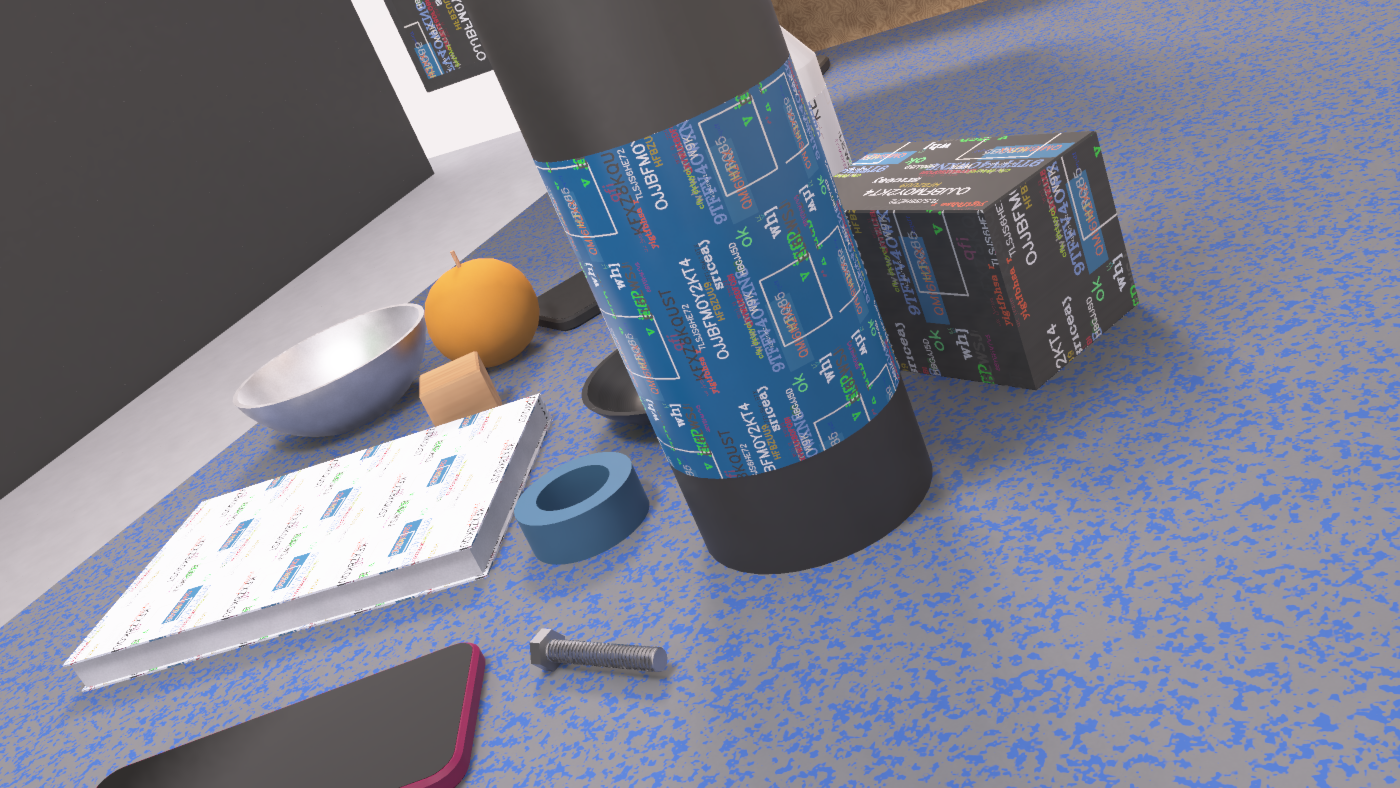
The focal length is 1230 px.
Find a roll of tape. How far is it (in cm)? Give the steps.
Pixel: (587, 518)
Endpoints: (526, 536), (638, 480)
Apparent size = sqrt((638 - 526)**2 + (536 - 480)**2) = 125 px
True size ~ 4.9 cm
Distance from the camera = focal length * true size / apparent size = 1230 * 4.9 / 125 = 48.2 cm
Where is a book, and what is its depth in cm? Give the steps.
Pixel: (323, 545)
Endpoints: (104, 616), (526, 481)
Apparent size = sqrt((526 - 104)**2 + (616 - 481)**2) = 443 px
True size ~ 20.6 cm
Distance from the camera = focal length * true size / apparent size = 1230 * 20.6 / 443 = 57.2 cm
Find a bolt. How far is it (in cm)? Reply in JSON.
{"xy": [593, 653], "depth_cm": 40.1}
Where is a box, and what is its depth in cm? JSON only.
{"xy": [990, 252], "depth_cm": 44.0}
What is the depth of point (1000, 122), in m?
0.775
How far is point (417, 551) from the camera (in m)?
0.502
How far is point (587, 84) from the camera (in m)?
0.348
